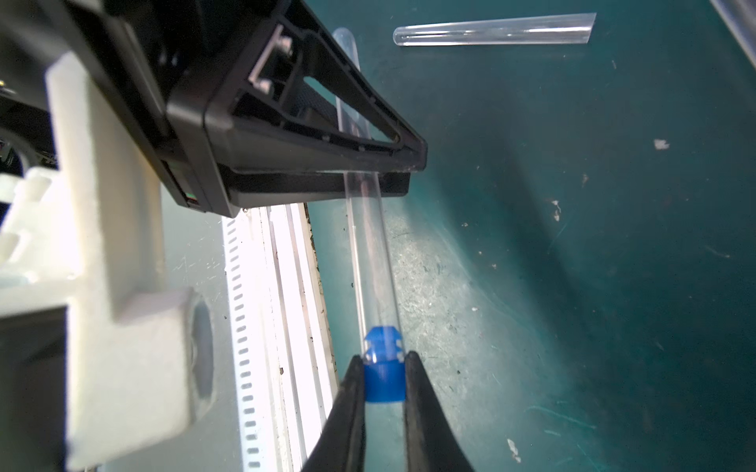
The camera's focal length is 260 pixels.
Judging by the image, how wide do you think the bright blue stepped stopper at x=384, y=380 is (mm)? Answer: 13
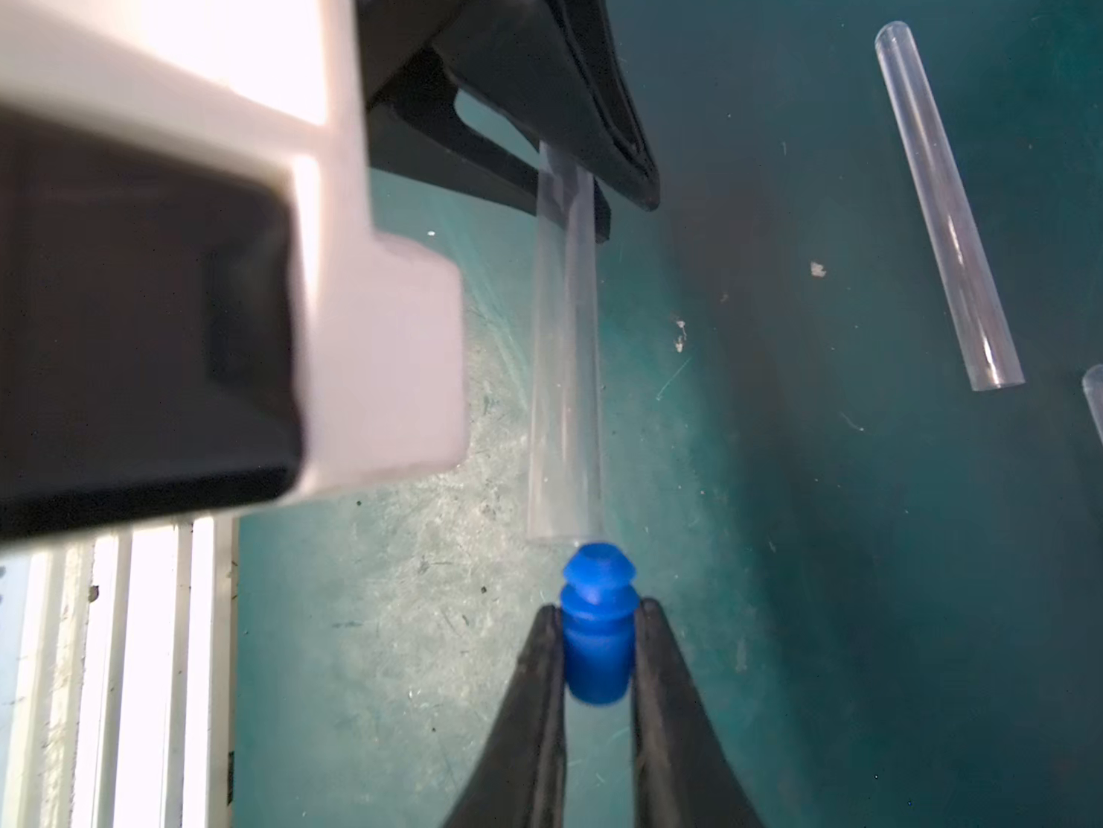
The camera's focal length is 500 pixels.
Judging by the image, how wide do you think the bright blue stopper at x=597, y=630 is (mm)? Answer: 12
